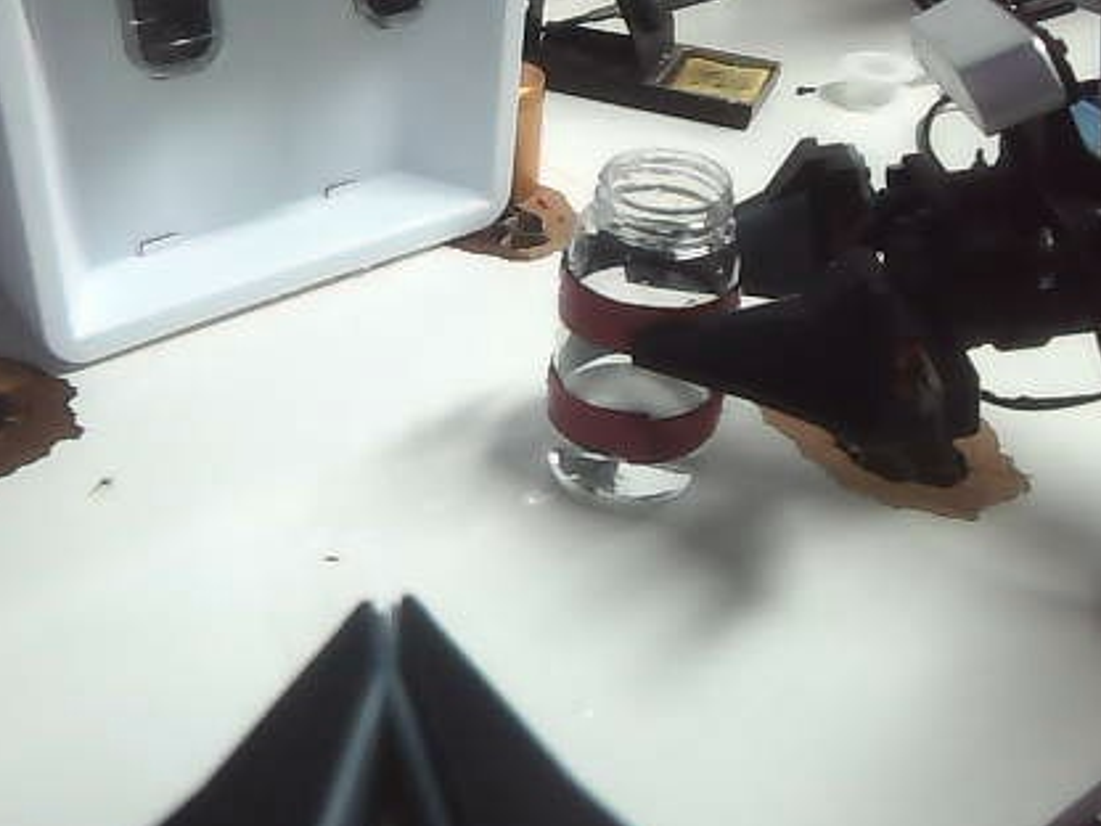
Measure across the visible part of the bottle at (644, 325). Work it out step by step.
Actual size ≈ 13.5 cm
Endpoints: (622, 507), (666, 150)
Size in pixels = √((666 − 622)² + (507 − 150)²) = 360 px
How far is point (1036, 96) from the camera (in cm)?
35.6
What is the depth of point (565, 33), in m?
0.80
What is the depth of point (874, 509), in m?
0.46
